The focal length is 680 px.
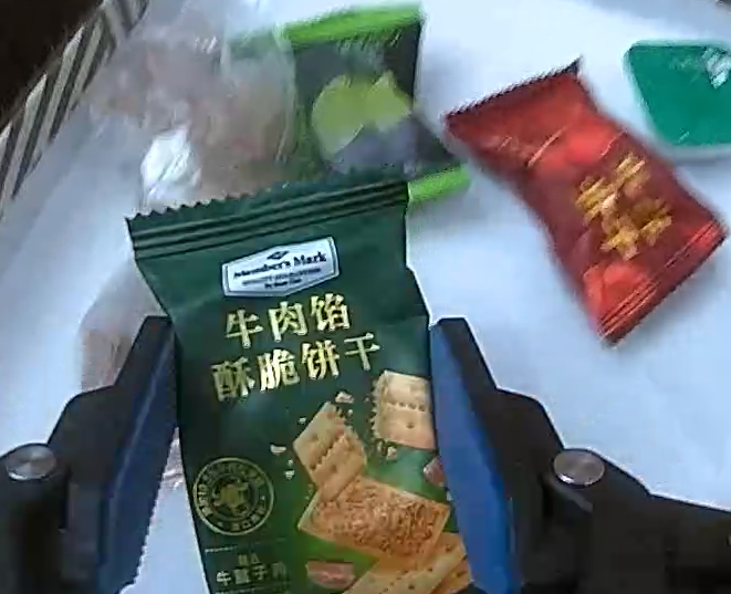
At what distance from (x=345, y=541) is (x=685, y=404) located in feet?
0.384

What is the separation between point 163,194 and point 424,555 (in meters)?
0.100

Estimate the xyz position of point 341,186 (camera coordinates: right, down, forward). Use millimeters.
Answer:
(-4, -20, 124)

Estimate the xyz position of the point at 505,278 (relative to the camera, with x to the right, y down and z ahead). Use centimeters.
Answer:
(4.0, -0.5, 19.3)

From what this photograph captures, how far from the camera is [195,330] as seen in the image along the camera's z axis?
114 millimetres

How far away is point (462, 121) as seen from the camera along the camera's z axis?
19.6 centimetres

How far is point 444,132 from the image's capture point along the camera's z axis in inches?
8.23

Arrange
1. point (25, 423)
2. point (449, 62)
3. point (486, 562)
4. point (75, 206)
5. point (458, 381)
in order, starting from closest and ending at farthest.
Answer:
point (486, 562) < point (458, 381) < point (25, 423) < point (75, 206) < point (449, 62)

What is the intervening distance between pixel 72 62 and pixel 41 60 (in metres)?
0.342

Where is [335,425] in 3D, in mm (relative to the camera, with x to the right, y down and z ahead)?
(-5, 22, 114)

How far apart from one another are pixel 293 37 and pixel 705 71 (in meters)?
0.141

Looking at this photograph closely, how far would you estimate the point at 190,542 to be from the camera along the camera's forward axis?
16.1 centimetres

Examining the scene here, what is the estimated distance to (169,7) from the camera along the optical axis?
0.212 meters

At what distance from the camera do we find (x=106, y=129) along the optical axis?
0.204 meters

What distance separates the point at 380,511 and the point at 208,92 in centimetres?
11.1

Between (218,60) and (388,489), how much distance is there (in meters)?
0.119

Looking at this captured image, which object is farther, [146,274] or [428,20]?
[428,20]

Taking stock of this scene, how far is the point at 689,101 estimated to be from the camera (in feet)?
0.656

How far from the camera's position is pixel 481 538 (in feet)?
0.278

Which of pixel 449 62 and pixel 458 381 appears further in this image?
pixel 449 62

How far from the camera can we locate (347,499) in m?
0.112

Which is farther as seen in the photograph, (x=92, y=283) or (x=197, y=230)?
(x=92, y=283)

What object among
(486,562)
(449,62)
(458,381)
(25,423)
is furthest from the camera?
(449,62)
